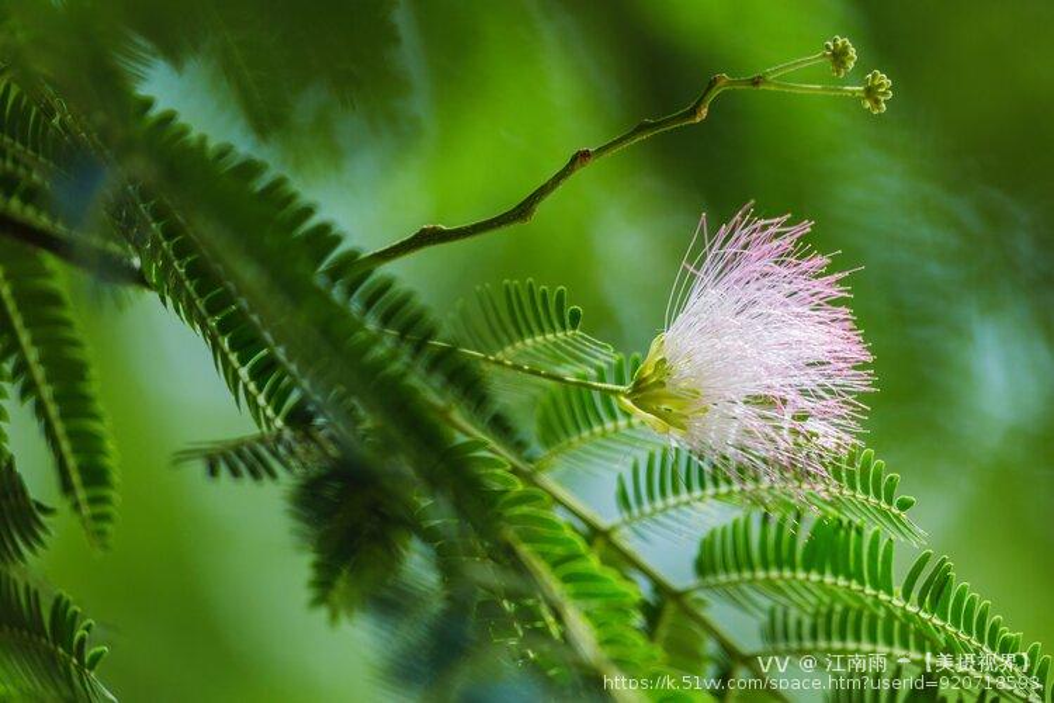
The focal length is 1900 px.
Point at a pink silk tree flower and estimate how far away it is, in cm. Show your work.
Position in the image: (755, 353)
Endpoints: (746, 207), (758, 474)
Size in the image = sqrt((758 - 746)**2 + (474 - 207)**2) = 267 px
Actual size ~ 4.5 cm
Distance = focal length * actual size / size in the image = 1900 * 4.5 / 267 = 32.0 cm
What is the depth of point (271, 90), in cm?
29.2
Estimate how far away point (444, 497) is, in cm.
20.3
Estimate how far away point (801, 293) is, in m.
0.328
